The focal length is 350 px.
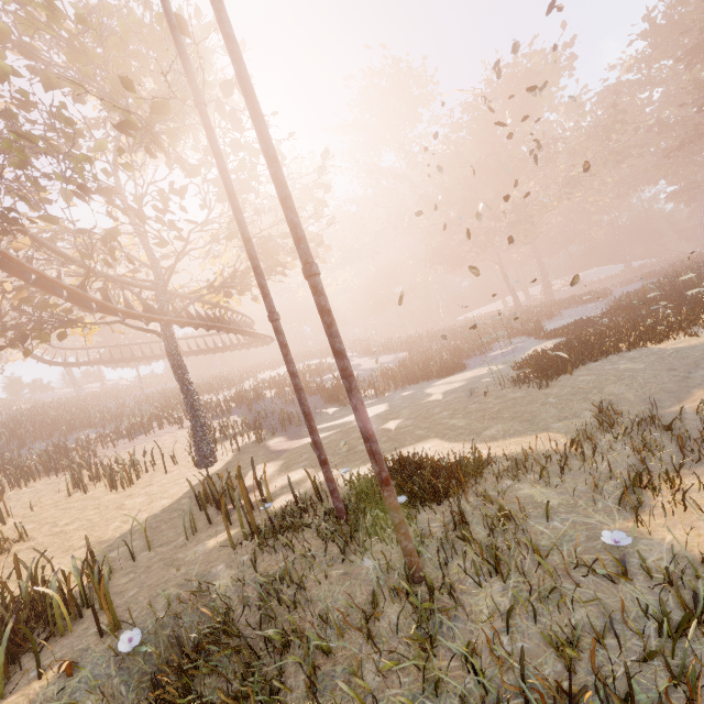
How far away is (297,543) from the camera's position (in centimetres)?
577

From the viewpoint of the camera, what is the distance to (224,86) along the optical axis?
32.1 feet

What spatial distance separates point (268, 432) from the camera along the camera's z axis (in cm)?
1772

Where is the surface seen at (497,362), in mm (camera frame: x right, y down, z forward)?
(7621, 546, 18406)

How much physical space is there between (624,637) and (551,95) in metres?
68.0

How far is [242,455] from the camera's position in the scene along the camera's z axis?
597 inches

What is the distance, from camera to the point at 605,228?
68.9 metres

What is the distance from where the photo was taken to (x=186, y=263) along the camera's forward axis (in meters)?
71.0

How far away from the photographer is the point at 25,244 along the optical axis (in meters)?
11.0

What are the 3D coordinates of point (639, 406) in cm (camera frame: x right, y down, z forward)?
(615, 116, 753)

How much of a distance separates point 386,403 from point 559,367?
8.47 meters

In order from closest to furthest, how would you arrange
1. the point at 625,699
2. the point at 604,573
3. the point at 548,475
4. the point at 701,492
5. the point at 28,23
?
the point at 625,699
the point at 604,573
the point at 701,492
the point at 548,475
the point at 28,23

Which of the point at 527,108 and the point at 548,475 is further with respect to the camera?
the point at 527,108

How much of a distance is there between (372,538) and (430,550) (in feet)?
3.28

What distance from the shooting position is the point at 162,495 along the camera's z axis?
500 inches

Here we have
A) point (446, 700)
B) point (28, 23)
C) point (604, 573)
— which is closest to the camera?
point (446, 700)

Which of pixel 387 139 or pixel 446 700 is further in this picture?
pixel 387 139

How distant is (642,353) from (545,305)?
126 ft

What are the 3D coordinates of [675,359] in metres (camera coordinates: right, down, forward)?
(8.43, 0.19, 9.16)

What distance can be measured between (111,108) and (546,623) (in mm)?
18539

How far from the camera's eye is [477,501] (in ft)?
17.4

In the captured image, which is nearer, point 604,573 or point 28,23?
point 604,573

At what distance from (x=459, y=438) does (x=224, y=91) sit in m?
11.4
